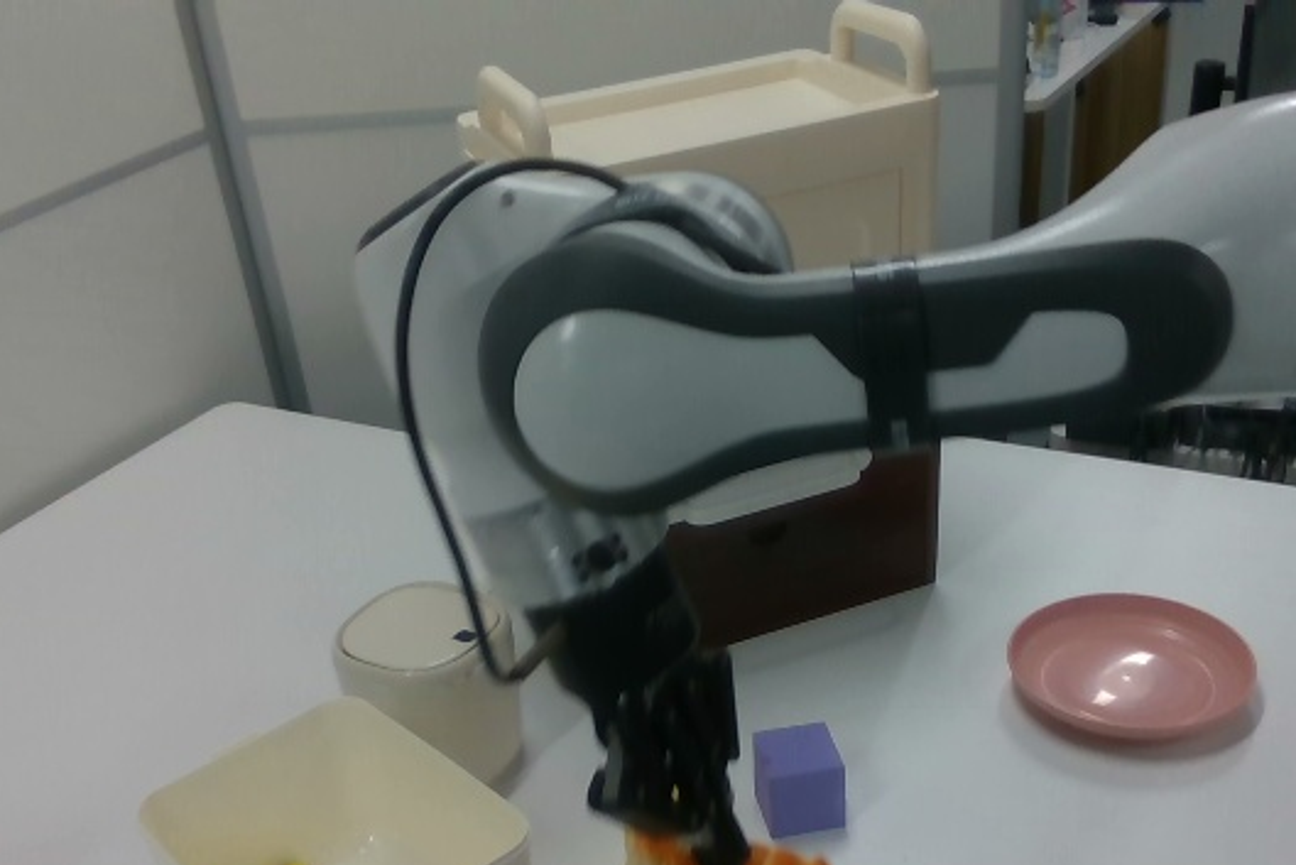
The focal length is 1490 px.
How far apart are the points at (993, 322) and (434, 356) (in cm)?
23.5
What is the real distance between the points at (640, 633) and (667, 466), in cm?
15.9
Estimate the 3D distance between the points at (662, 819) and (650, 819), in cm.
0.6
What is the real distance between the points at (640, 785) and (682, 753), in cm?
3.5
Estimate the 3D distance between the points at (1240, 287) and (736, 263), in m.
0.178
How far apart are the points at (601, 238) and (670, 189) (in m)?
0.074
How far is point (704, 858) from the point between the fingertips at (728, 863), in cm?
2.1
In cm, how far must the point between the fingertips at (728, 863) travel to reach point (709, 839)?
3.2
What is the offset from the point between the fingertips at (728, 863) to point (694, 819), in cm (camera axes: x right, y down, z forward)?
-1.9, -3.0, -4.7
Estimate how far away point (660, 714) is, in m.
0.704
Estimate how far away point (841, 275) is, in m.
0.511
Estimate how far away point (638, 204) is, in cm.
57.6
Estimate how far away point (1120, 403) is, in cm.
51.3
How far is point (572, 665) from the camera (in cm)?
68.5
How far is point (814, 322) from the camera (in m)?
0.505
